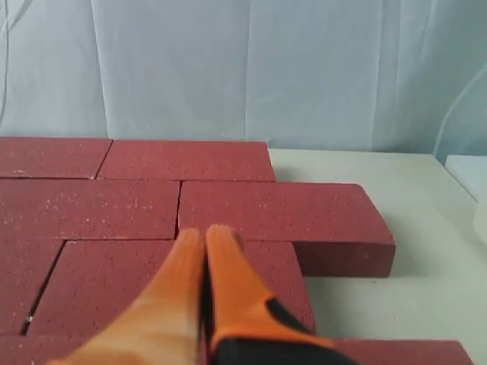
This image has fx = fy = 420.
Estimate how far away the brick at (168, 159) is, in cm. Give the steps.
True span: about 23.3 cm
Edge pixels: (106, 159), (270, 161)
Span in pixels = sqrt((270 - 106)^2 + (161 - 159)^2) = 164 px
Distance = focal length * true span / span in pixels = 420 * 23.3 / 164 = 59.7 cm
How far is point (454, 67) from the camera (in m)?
0.691
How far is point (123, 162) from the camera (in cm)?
59.6
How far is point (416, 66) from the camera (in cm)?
69.3
